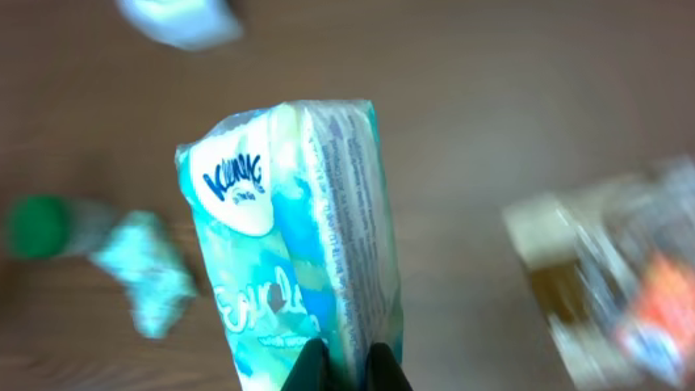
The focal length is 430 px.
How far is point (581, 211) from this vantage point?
0.364 m

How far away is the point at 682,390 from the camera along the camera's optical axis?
33.1 centimetres

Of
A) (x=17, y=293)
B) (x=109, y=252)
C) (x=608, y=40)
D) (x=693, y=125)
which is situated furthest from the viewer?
(x=17, y=293)

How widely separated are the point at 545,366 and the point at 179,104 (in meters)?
0.473

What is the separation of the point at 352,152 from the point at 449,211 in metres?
0.325

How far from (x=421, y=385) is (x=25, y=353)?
0.502 m

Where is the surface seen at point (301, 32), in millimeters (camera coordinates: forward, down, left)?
(466, -176, 49)

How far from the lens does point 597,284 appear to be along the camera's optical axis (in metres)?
0.341

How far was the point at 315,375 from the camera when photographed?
0.243ft

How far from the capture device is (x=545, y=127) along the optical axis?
0.382 m

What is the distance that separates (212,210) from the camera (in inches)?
3.90

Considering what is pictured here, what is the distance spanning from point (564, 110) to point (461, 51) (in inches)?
4.34

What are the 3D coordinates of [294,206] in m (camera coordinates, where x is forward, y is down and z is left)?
(0.081, 0.002, 0.010)

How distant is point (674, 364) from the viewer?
0.297m

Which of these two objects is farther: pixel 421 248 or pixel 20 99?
pixel 20 99

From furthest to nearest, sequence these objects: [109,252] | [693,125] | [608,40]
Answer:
[109,252] → [608,40] → [693,125]

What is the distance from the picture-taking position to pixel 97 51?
552mm

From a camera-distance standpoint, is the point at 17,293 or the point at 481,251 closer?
the point at 481,251

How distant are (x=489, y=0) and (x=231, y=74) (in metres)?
0.282

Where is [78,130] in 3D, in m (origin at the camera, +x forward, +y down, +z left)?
(0.550, -0.082, 0.341)

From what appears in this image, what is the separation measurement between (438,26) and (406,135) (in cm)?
11.2

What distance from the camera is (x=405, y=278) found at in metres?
0.408

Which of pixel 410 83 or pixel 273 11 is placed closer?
pixel 410 83
